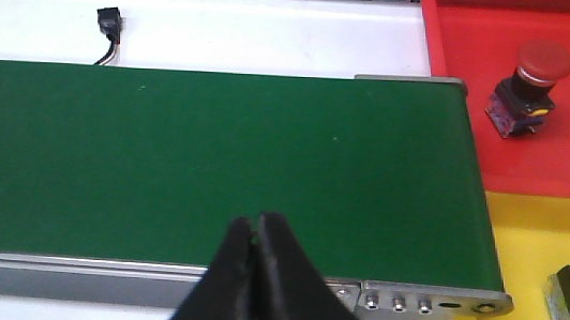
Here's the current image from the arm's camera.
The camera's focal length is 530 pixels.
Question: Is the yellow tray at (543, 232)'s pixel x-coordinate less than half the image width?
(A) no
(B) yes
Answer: A

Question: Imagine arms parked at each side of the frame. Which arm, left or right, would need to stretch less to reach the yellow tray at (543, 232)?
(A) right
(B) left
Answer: A

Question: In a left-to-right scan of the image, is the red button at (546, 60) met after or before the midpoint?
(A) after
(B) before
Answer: A

